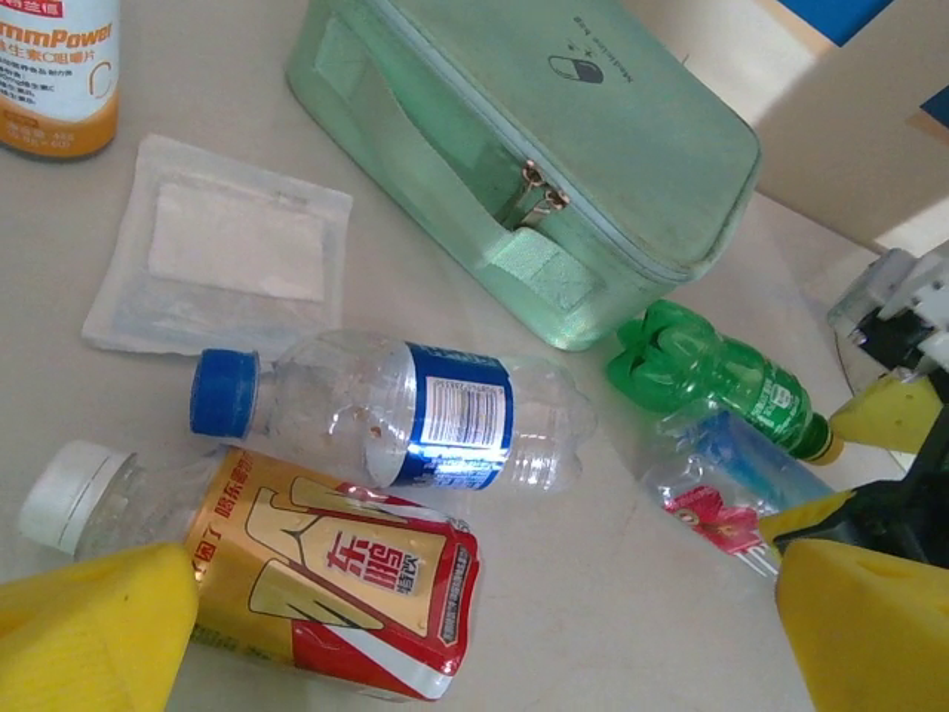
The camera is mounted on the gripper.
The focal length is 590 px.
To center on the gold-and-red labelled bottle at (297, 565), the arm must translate left.
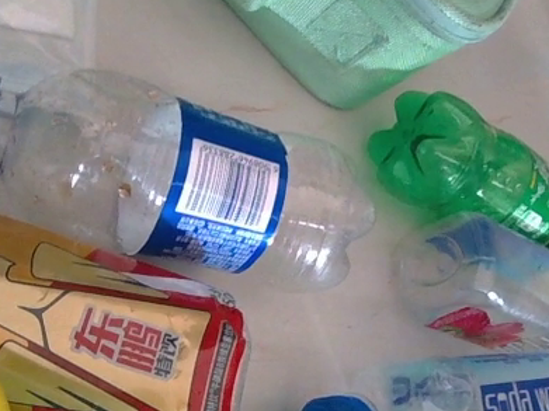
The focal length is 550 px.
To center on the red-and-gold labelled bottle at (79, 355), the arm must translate left.
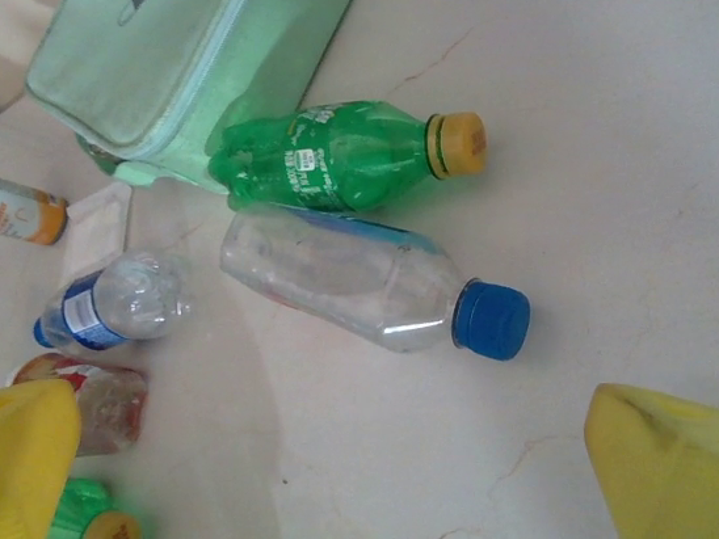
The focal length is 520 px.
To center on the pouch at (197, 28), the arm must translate left.
